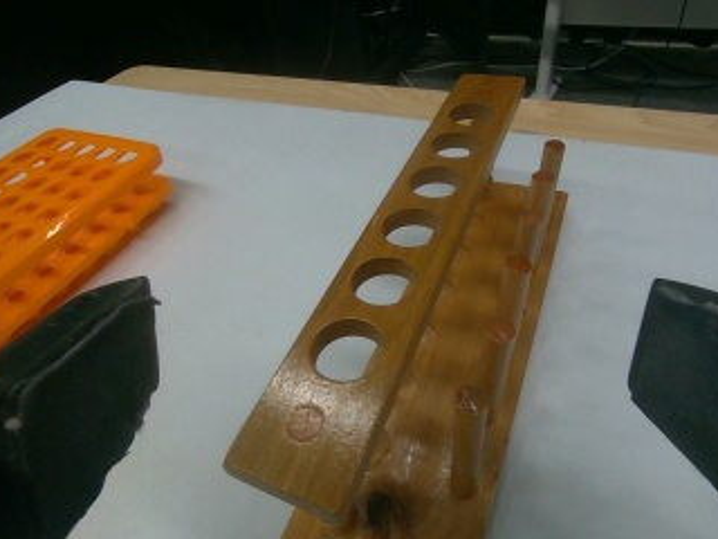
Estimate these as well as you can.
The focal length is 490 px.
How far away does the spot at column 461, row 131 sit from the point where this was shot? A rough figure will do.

23 centimetres

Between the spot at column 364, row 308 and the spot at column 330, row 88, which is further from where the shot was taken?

The spot at column 330, row 88

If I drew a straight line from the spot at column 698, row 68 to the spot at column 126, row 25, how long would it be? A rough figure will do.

186 centimetres

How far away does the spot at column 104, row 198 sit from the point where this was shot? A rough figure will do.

31 centimetres

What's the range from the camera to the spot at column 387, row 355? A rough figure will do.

14 centimetres

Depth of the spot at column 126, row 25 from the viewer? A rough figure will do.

135 centimetres

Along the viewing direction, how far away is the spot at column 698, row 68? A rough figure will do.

170 centimetres

